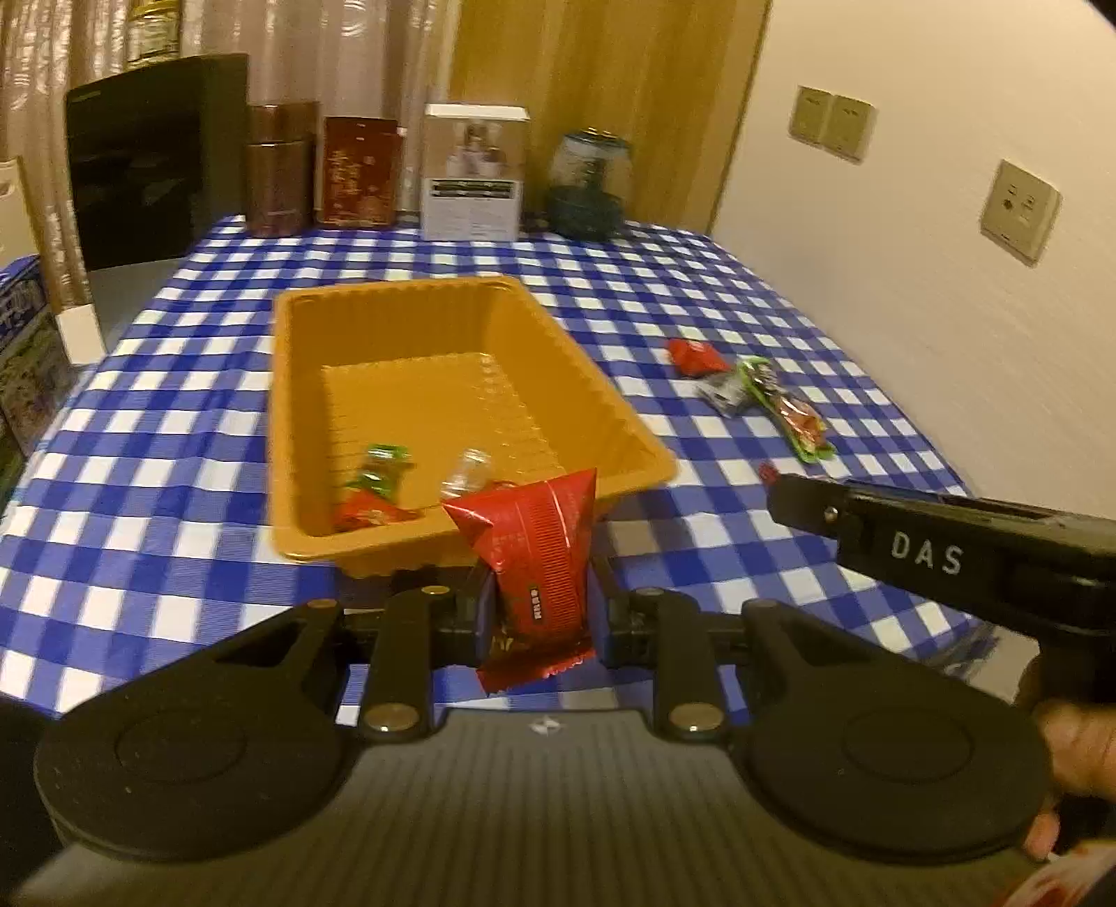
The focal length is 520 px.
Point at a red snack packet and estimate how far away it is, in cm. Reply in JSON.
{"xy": [532, 534], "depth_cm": 14.9}
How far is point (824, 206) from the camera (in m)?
0.615
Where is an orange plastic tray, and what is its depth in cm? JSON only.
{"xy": [432, 366], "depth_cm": 44.2}
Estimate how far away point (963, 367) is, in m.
0.430
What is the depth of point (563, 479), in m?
0.161
